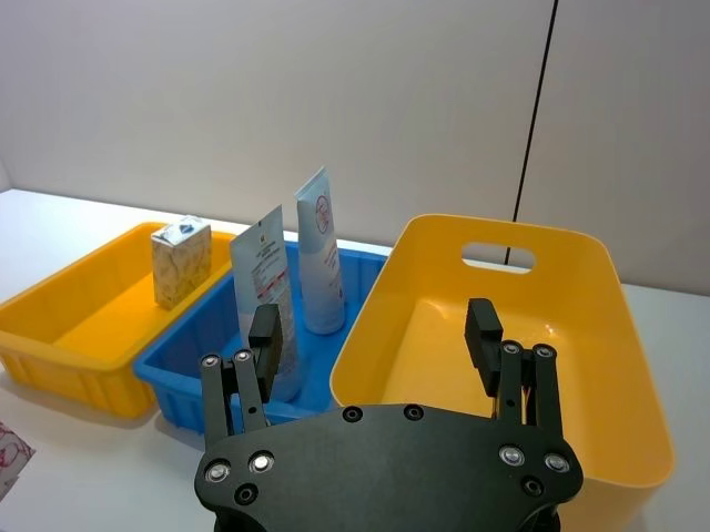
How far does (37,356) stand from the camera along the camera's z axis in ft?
1.19

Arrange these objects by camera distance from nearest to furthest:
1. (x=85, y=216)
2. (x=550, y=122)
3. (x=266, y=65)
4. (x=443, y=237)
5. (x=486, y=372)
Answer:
(x=486, y=372)
(x=443, y=237)
(x=550, y=122)
(x=266, y=65)
(x=85, y=216)

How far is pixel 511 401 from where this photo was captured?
0.14 meters

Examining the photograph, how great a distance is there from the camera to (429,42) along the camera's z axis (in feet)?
1.66

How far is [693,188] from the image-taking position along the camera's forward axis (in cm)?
50.1

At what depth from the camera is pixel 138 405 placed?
38.1 cm

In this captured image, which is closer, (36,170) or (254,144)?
(254,144)

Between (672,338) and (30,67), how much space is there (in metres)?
0.98

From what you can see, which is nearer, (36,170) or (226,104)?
(226,104)

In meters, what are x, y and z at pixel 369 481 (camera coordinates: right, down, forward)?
(0.003, 0.053, 0.105)

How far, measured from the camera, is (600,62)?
46.5 centimetres

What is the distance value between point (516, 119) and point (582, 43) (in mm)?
99

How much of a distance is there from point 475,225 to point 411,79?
22.6 cm

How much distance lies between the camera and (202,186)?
2.351 feet

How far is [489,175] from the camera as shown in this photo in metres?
0.57

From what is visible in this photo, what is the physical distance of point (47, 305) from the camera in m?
0.45

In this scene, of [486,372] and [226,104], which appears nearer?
[486,372]

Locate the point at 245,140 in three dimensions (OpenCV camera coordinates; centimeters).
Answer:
(-16.5, -18.5, 64.7)

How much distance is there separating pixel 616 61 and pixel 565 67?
0.163ft

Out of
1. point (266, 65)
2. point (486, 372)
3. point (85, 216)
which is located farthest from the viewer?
point (85, 216)

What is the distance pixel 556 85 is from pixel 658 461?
0.42 metres

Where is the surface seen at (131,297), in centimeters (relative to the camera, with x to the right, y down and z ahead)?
(-27.6, 4.1, 53.1)

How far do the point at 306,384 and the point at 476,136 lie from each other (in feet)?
1.19
